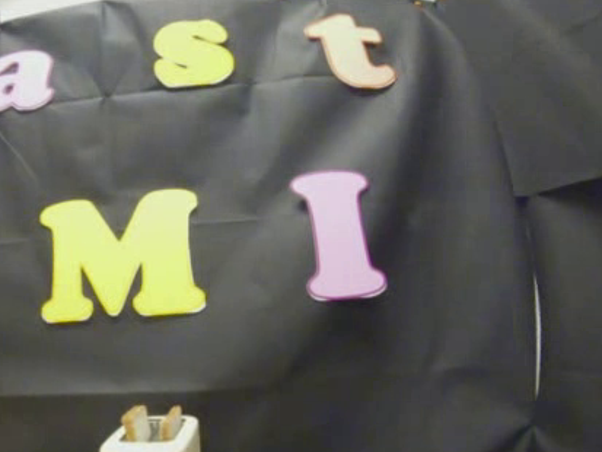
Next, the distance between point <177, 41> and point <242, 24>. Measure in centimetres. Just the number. 18.1
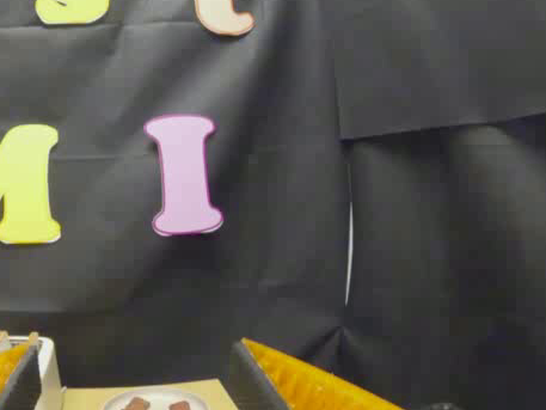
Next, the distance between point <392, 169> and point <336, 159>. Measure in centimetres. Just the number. 16.9
